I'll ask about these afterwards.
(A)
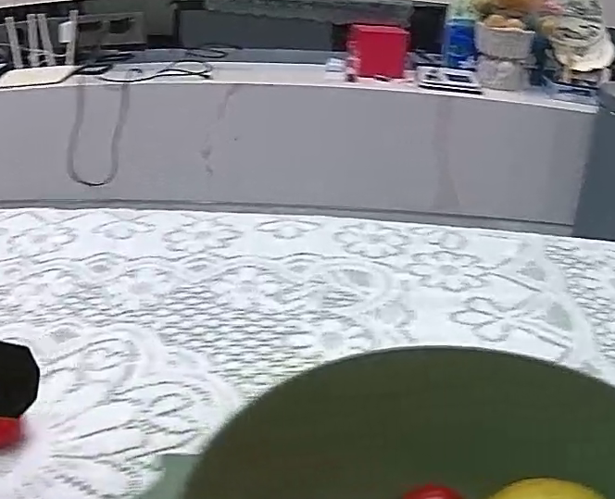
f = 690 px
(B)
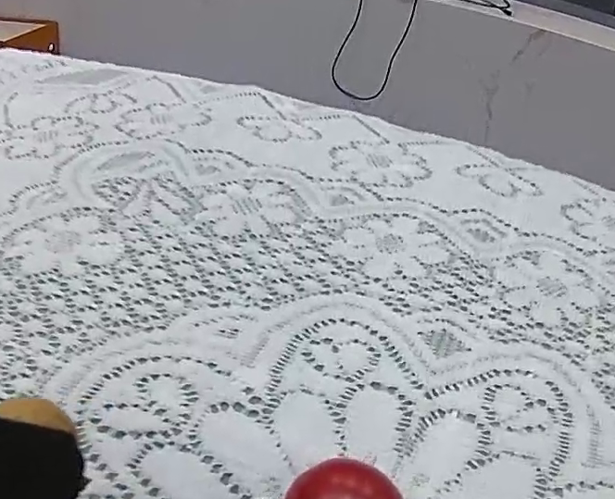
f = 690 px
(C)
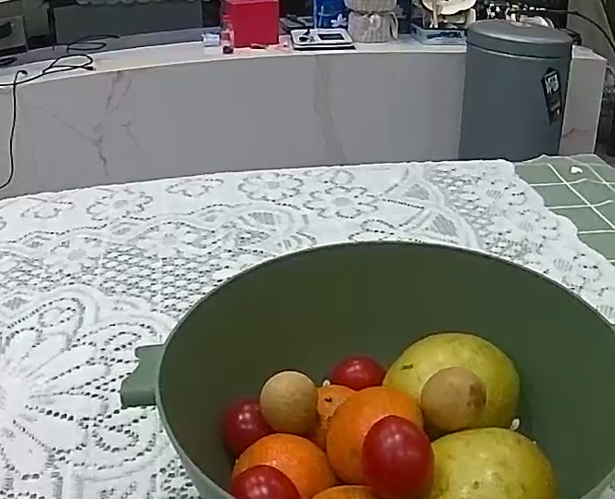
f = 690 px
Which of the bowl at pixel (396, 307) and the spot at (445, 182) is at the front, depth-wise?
bowl at pixel (396, 307)

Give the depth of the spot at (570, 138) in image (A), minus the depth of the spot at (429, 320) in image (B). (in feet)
4.2

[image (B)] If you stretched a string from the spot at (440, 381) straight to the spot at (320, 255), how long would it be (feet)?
0.3

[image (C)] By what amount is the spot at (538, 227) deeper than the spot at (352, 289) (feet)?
0.7

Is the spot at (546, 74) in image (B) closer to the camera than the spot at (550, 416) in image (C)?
nope

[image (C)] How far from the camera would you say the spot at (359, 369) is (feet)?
1.1

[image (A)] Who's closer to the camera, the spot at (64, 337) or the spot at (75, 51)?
spot at (64, 337)

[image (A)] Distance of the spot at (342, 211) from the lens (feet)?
5.5

